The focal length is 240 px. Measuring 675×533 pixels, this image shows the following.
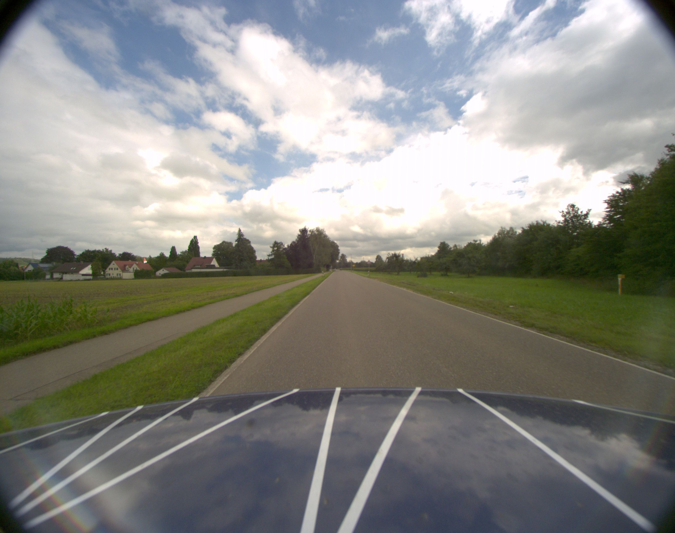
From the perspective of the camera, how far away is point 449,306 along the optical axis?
10.4 meters

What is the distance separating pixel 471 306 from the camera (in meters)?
10.2

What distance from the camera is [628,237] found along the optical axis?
18969 mm

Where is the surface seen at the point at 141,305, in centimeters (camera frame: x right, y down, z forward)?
(-1435, 261, 1721)

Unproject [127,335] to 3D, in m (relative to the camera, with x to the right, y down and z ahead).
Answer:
(-6.96, 2.19, 7.83)

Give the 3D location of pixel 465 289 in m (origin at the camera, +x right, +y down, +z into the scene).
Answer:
(8.37, 1.33, 15.69)

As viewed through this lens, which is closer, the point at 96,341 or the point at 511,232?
the point at 96,341

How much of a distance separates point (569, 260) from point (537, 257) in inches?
395

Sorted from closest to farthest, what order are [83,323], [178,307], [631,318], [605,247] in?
[631,318] < [83,323] < [178,307] < [605,247]

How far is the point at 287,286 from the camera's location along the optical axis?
2691 centimetres

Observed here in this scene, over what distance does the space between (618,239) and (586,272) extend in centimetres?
849

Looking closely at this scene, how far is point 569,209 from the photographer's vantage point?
3733cm

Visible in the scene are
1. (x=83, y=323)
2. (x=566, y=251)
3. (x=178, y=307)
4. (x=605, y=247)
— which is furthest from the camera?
(x=566, y=251)

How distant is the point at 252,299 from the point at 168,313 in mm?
5507

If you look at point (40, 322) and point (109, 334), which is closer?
point (109, 334)

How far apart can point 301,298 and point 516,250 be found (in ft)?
170

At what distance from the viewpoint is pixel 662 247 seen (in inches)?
563

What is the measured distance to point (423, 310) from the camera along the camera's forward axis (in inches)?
361

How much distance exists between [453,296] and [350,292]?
613cm

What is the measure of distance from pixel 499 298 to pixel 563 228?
39.6m

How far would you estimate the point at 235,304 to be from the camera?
1403 cm

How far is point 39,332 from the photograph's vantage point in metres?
7.79
